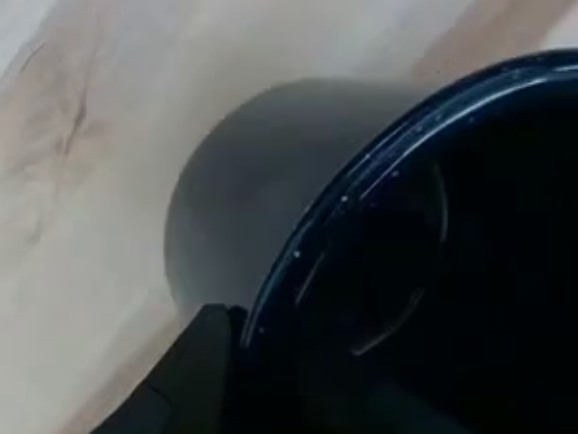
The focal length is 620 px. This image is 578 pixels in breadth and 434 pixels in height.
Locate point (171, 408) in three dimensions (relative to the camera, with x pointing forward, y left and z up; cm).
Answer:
(6.7, 1.3, -2.1)

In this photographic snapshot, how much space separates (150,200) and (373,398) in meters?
0.158

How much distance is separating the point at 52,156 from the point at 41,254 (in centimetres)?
3.7

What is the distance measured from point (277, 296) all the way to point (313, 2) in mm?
149

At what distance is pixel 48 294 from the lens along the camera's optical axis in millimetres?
220

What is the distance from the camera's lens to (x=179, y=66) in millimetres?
207

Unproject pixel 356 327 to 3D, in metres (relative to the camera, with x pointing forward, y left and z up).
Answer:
(0.176, -0.018, -0.030)

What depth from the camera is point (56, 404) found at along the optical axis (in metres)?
0.231

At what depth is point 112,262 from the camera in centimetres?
22.0

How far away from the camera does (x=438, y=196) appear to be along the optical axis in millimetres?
176

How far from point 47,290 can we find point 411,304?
12.9 cm

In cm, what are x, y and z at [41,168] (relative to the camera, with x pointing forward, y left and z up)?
(20.8, 8.7, 1.7)

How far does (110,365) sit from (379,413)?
183 millimetres

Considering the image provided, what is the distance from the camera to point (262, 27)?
0.209 m

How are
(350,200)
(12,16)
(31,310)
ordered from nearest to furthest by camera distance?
(350,200) → (12,16) → (31,310)

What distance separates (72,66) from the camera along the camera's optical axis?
7.93 inches

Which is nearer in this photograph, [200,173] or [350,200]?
[350,200]

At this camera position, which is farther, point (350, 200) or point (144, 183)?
point (144, 183)

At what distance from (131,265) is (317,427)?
0.165 metres

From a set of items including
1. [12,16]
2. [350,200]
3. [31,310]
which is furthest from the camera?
[31,310]

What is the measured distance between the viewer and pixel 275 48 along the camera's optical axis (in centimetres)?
21.1

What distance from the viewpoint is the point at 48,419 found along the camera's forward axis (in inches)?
9.13
